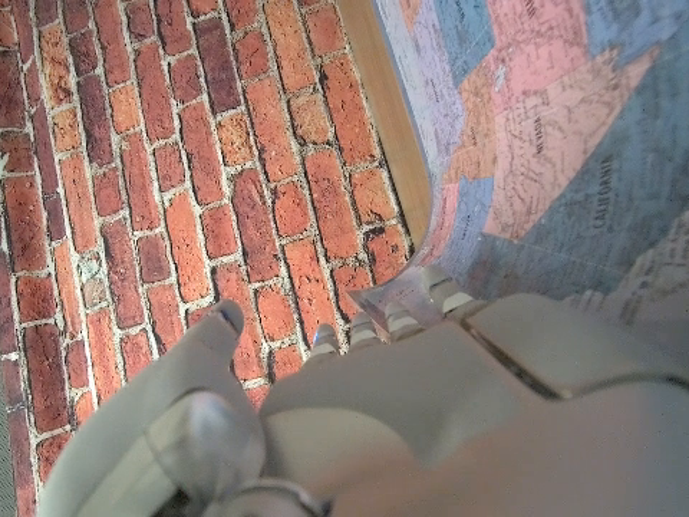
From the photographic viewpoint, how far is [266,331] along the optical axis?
521 mm

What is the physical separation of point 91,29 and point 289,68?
1.431ft

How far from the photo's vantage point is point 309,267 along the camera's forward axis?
529 millimetres

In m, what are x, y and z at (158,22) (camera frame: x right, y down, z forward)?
(-0.364, -0.423, 0.596)

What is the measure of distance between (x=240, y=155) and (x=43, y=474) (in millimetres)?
630

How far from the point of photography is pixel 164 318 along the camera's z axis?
53.5 cm

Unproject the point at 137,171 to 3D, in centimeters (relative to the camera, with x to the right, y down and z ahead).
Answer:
(-39.3, -15.1, 56.6)

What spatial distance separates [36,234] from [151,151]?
29.4 cm

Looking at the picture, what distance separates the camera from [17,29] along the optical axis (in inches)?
24.88

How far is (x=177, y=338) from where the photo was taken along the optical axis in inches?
20.87

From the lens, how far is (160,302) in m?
0.54

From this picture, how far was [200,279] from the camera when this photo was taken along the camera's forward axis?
537 millimetres

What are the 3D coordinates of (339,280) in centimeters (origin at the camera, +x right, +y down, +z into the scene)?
(-1.1, 3.4, 52.4)

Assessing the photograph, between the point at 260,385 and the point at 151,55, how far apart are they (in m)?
0.61

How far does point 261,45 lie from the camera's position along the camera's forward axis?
1.898 feet

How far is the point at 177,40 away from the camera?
0.59 metres

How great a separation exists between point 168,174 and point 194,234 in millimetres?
119

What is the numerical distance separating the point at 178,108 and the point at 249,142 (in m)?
0.16
